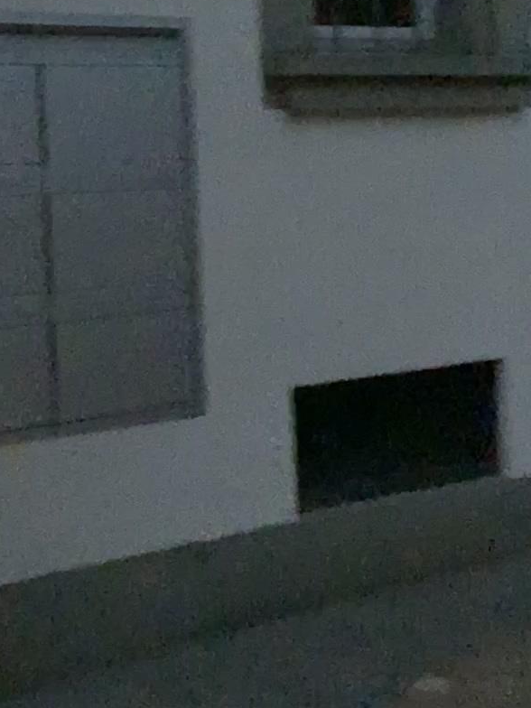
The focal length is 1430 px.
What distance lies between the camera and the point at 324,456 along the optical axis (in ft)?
13.5

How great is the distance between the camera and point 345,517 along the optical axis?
408 cm

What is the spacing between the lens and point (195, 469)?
3796mm

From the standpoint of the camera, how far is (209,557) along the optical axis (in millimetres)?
3837

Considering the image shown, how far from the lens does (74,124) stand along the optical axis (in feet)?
11.4

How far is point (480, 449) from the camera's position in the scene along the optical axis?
4.41 meters

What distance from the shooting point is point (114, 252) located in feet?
11.8

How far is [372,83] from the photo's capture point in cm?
393

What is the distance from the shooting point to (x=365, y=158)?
158 inches
